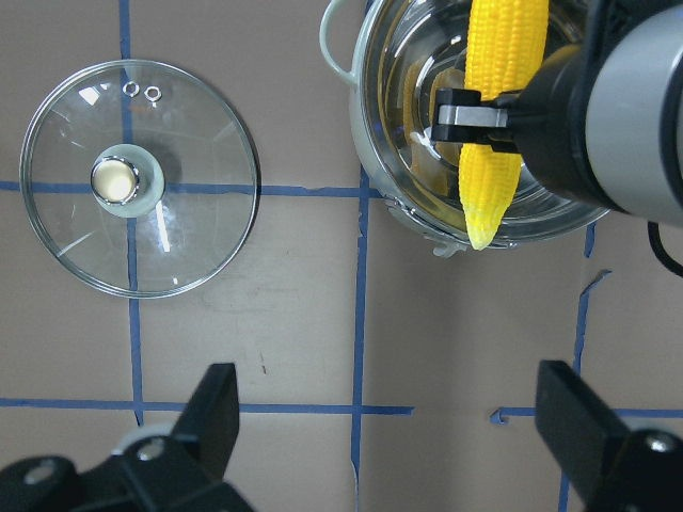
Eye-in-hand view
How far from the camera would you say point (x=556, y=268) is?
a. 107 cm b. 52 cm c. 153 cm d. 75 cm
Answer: b
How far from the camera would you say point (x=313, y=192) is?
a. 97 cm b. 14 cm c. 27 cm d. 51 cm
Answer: d
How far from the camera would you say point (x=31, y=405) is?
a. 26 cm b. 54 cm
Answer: b
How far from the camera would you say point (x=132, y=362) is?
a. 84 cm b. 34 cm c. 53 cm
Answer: c
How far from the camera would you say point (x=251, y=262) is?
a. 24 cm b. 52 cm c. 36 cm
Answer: b
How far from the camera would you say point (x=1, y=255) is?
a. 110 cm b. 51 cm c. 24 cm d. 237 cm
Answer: b
